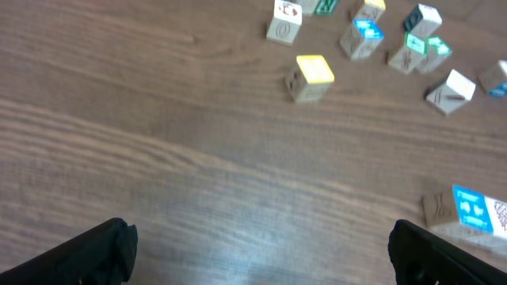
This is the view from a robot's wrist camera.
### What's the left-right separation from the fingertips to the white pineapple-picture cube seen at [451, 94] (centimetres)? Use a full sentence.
Lining my fingers up with the white pineapple-picture cube seen at [451, 94] takes a sideways move of 21.8 centimetres to the right.

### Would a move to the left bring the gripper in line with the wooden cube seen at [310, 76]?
no

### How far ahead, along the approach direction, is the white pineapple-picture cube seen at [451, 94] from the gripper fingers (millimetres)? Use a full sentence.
Along where the gripper points, the separation between its tips and the white pineapple-picture cube seen at [451, 94] is 207 millimetres.

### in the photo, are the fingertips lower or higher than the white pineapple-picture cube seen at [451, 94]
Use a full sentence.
In the photo, the fingertips appear lower than the white pineapple-picture cube seen at [451, 94].

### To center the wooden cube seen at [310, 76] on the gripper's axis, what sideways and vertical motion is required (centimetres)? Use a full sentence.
In the gripper's own frame, pointing the fingers straight at the wooden cube seen at [310, 76] calls for a shift of 4.9 centimetres to the right and 2.6 centimetres up.

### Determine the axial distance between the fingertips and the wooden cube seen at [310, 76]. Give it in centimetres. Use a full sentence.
The forward offset of the wooden cube seen at [310, 76] from the gripper's fingertips along the gripper's pointing direction is 15.8 centimetres.

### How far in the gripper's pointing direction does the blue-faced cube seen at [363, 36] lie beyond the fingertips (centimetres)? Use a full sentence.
Along where the gripper points, the separation between its tips and the blue-faced cube seen at [363, 36] is 23.5 centimetres.

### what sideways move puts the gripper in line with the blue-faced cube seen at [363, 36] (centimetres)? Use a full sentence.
The horizontal offset in the image from the tool tip to the blue-faced cube seen at [363, 36] is 12.0 centimetres to the right.

